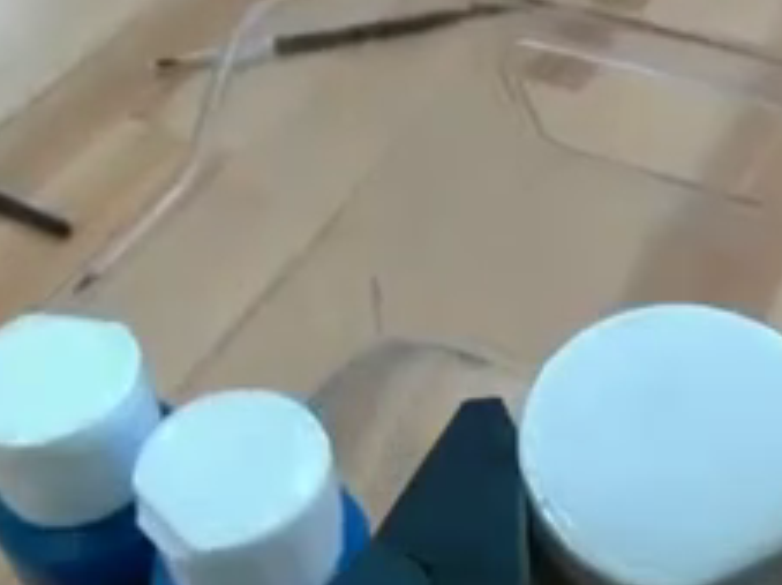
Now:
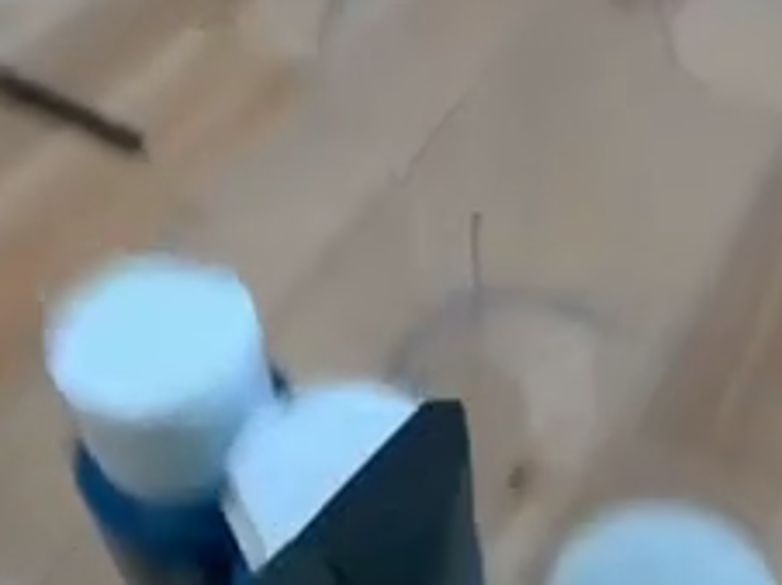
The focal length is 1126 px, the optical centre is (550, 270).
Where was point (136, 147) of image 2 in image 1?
[65, 233]
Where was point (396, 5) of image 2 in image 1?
[313, 96]
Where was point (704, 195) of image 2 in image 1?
[594, 258]
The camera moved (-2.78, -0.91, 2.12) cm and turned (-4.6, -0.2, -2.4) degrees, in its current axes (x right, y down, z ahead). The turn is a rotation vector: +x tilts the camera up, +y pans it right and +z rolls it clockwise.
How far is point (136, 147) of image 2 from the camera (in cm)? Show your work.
In image 1: (65, 233)
Lens distortion: small
Corrected for the turn = (65, 233) rotated by (4.6, 0.2, 2.4) degrees = (70, 122)
Shift in x = 70 - 136 = -66 px
Pixels from centre = 70 - 550 = -480 px
Depth = (focal length * move right - pixels from centre * move ahead) / shift = (1126 * (-2.78) - (-480) * 2.12) / (-66) = (-3130.28 - (-1017.6)) / (-66) = -2112.68 / (-66) = 32.0 cm
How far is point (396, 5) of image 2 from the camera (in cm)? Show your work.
In image 1: (313, 96)
Lens distortion: small
Corrected for the turn = (313, 96) rotated by (4.6, 0.2, 2.4) degrees = (323, -8)
Shift in x = 323 - 396 = -73 px
Pixels from centre = 323 - 550 = -227 px
Depth = (focal length * move right - pixels from centre * move ahead) / shift = (1126 * (-2.78) - (-227) * 2.12) / (-73) = (-3130.28 - (-481.24)) / (-73) = -2649.04 / (-73) = 36.3 cm
